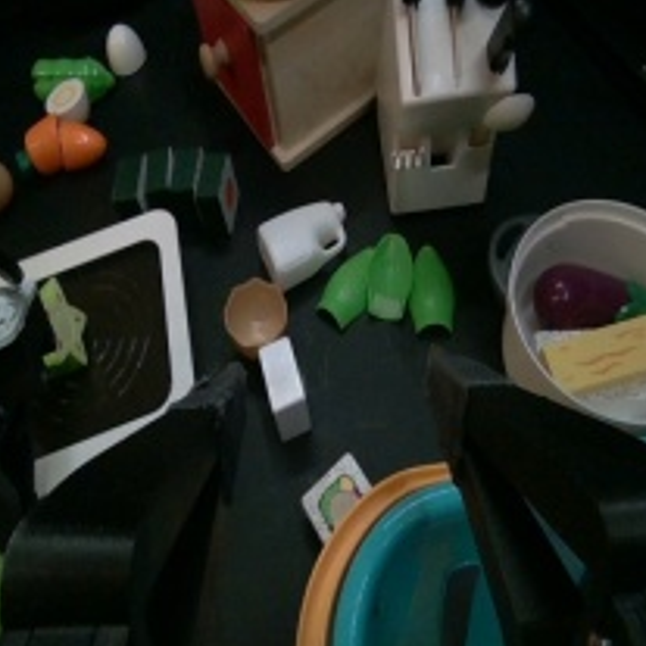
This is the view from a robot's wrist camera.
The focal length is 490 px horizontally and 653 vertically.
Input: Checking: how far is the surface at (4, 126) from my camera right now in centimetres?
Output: 51.3 centimeters
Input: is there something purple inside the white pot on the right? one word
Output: Yes
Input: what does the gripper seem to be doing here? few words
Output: Picking up or sorting toy food
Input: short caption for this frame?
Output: Toy food and kitchen items on a dark surface
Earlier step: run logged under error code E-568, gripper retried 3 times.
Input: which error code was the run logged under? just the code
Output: E-568
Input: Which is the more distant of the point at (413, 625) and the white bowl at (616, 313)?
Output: the white bowl
